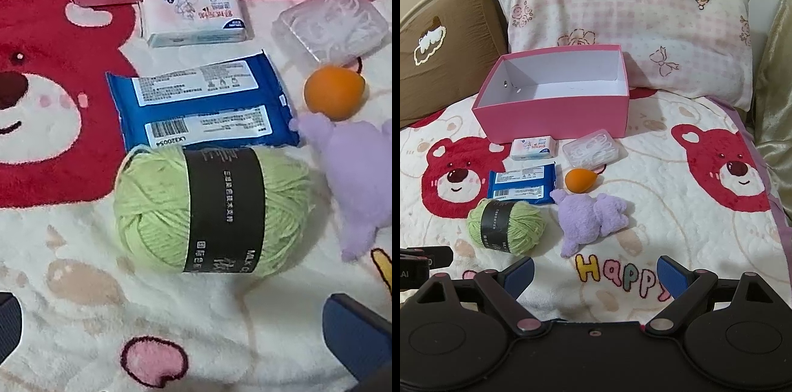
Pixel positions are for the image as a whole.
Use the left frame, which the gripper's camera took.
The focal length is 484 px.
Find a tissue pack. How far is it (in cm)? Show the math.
Pixel: (197, 18)
Endpoints: (142, 22), (245, 15)
Apparent size = sqrt((245 - 142)**2 + (22 - 15)**2) = 103 px
Physical size ~ 8.4 cm
Depth = focal length * physical size / apparent size = 484 * 8.4 / 103 = 39.5 cm
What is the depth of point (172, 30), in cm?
36.7
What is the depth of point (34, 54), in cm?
36.7
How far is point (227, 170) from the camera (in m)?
0.269
